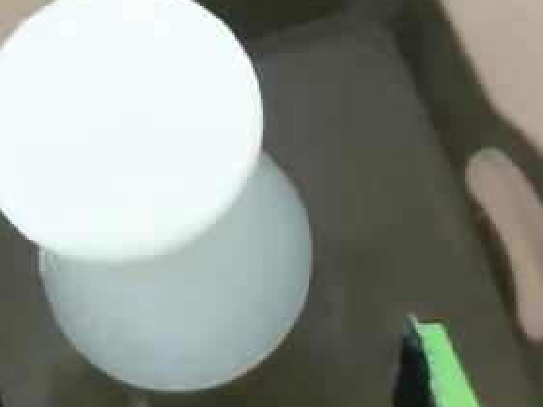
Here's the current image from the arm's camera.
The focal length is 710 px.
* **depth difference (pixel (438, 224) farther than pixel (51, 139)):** 18 cm
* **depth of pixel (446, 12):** 29 cm
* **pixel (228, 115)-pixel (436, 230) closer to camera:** pixel (228, 115)
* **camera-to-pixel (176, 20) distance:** 12 cm
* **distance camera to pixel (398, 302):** 29 cm
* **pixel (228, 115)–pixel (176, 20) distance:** 2 cm
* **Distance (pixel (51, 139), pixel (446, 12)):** 22 cm
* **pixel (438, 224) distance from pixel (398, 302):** 4 cm
